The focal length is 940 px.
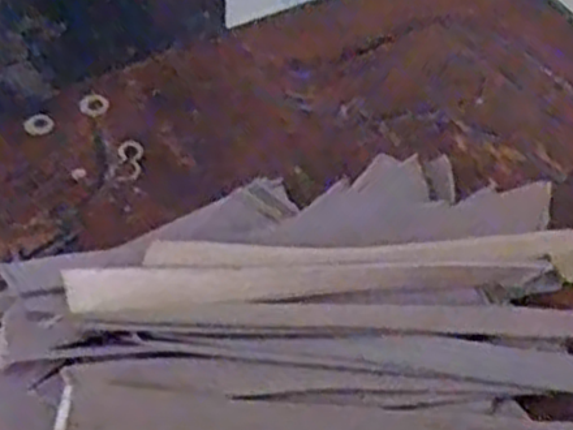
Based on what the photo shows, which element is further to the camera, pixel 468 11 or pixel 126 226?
pixel 468 11

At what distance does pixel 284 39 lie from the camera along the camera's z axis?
0.501 metres

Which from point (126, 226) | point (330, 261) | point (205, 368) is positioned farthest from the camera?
point (126, 226)

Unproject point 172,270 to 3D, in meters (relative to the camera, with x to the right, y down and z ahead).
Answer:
(-0.044, 0.021, 0.364)

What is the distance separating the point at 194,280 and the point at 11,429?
84mm

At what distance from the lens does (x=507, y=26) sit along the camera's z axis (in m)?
0.516

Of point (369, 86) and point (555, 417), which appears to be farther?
point (369, 86)

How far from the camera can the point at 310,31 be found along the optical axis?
1.665ft

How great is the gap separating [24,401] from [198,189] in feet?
0.435

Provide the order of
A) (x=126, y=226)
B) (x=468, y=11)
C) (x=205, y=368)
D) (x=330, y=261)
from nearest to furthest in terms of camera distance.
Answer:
1. (x=205, y=368)
2. (x=330, y=261)
3. (x=126, y=226)
4. (x=468, y=11)

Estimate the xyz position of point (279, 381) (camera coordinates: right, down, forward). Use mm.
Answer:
(-3, 61, 343)

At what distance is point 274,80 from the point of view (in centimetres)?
47.8

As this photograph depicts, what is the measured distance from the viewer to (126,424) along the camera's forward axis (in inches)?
12.73

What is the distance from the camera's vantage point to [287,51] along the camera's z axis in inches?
19.55

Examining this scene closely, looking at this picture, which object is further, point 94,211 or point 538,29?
point 538,29

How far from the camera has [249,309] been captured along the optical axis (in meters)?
0.357

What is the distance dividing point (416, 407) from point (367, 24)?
9.53 inches

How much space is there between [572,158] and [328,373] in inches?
7.35

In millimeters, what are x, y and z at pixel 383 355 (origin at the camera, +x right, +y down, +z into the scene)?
(37, 53, 354)

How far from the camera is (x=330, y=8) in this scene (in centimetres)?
52.4

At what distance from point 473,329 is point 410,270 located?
34mm

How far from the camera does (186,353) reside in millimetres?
342

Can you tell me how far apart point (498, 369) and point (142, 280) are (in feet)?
0.460
